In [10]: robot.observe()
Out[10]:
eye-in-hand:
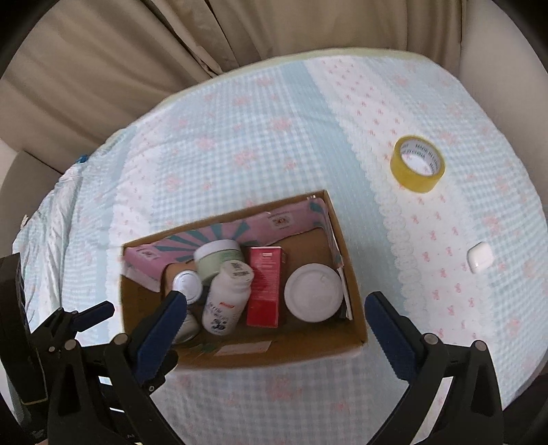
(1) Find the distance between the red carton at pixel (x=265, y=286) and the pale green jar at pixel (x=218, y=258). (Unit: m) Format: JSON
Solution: {"estimate_m": 0.071}
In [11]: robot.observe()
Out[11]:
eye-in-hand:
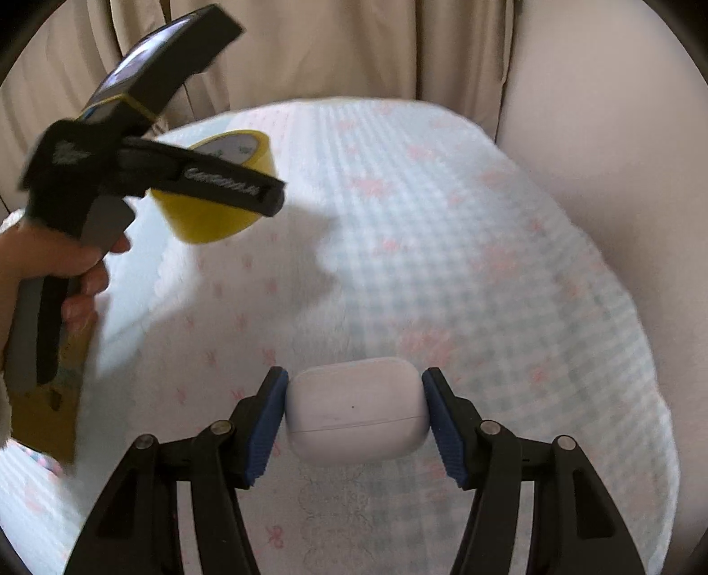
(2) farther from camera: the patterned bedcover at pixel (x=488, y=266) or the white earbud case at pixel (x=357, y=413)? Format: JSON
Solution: {"estimate": "patterned bedcover"}
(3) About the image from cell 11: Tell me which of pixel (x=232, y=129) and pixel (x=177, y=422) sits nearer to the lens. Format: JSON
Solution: {"estimate": "pixel (x=177, y=422)"}
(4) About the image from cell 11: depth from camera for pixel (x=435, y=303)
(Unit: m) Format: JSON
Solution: {"estimate_m": 0.197}
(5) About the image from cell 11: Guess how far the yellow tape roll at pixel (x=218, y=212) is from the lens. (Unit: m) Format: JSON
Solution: {"estimate_m": 0.139}
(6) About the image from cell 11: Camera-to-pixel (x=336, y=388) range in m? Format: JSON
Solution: {"estimate_m": 0.097}
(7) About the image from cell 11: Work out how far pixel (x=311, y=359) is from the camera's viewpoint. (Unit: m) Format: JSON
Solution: {"estimate_m": 0.173}
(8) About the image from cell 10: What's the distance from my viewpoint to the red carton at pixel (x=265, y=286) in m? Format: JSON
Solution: {"estimate_m": 0.262}
